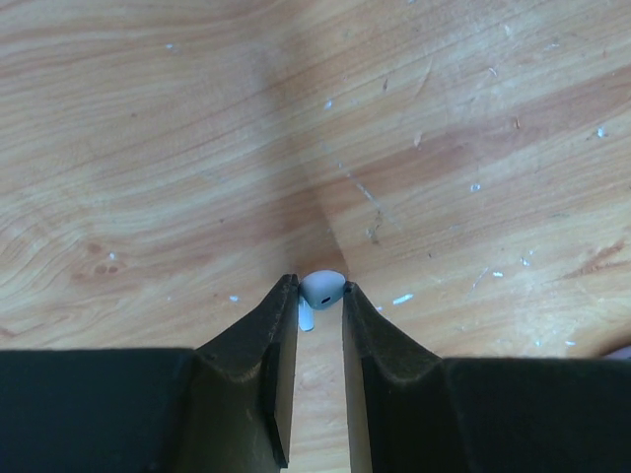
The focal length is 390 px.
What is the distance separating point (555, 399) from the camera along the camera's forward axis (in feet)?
0.102

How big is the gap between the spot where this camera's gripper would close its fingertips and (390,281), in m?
0.029

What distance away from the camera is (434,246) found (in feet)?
0.471

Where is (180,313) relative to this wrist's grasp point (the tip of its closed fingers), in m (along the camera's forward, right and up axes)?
(0.020, -0.061, -0.014)

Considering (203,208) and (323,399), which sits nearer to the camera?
(203,208)

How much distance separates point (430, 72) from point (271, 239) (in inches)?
3.08

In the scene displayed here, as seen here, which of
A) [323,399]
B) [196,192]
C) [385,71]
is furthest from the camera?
[323,399]

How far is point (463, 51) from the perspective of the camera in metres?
0.108

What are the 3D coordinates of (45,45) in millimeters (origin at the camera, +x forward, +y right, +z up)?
(113, -82, 57)

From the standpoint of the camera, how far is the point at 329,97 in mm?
117

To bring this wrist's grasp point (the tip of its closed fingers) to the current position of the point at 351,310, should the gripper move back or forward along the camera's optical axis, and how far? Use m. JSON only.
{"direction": "back", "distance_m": 0.039}

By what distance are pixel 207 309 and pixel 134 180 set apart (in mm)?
63

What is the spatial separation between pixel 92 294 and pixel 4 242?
0.125ft

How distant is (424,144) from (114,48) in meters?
0.098

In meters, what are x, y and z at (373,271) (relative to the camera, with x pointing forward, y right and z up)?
(0.152, 0.020, -0.012)

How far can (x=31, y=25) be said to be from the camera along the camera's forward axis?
11.0 centimetres

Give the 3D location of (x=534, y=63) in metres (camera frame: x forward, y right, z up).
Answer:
(0.109, 0.061, 0.050)

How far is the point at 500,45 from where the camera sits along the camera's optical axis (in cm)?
10.7

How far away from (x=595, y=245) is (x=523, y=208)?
34 mm

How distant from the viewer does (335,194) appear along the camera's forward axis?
13.4cm

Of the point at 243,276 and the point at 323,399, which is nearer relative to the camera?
the point at 243,276

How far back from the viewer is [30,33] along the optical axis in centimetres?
11.1

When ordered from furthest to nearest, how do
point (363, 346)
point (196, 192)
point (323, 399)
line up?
point (323, 399), point (196, 192), point (363, 346)

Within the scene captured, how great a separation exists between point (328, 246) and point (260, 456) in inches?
3.43

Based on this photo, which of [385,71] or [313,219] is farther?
[313,219]

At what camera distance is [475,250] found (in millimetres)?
144

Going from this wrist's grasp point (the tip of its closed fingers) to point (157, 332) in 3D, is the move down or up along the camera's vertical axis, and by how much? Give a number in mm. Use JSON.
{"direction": "down", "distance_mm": 24}
